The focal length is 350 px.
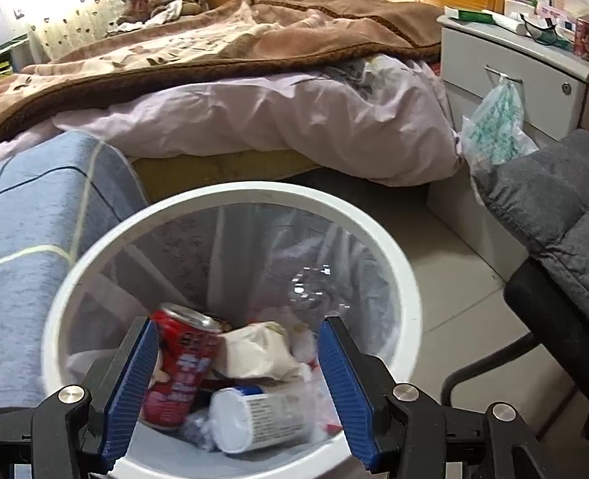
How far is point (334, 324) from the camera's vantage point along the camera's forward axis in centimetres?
11.2

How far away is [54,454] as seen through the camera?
0.047 m

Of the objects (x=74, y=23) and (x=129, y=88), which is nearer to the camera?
(x=129, y=88)

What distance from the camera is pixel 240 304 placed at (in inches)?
12.90

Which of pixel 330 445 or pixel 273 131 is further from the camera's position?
pixel 273 131

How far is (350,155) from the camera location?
757 mm

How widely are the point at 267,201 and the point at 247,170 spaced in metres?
0.460

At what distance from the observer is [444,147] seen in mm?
754

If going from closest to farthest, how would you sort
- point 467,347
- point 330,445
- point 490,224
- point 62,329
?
point 330,445 → point 62,329 → point 467,347 → point 490,224

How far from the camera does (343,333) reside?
107mm

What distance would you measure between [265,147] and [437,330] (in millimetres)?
549

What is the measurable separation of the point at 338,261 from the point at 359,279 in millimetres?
23

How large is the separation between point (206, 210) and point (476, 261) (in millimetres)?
830

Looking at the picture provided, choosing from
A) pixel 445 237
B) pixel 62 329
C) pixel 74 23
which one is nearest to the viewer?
pixel 62 329

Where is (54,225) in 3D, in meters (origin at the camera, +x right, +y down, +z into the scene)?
(-0.221, -0.013, 0.273)

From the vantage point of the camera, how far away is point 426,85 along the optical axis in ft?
2.392

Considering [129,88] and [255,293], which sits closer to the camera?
[255,293]

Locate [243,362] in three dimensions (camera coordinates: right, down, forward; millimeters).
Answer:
(-33, 84, 229)

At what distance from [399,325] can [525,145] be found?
592 mm

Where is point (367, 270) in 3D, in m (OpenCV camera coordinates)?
(0.053, 0.022, 0.252)

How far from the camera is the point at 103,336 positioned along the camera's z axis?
23.3 centimetres

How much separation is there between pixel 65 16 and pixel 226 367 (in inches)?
112.00

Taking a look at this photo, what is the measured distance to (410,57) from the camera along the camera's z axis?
77.6 cm
